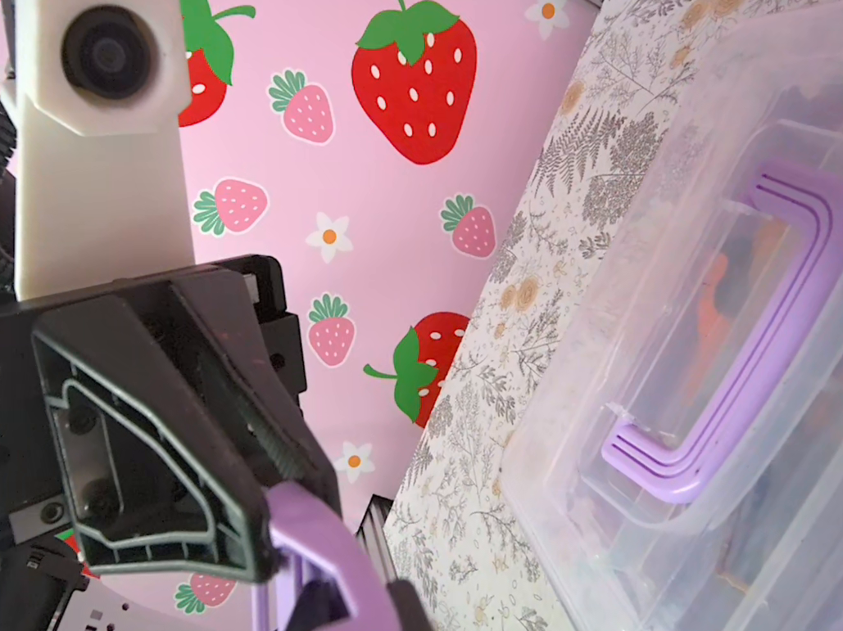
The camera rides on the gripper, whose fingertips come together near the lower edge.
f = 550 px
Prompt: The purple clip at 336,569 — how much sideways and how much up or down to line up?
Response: Left by 0.2 cm / up by 1.8 cm

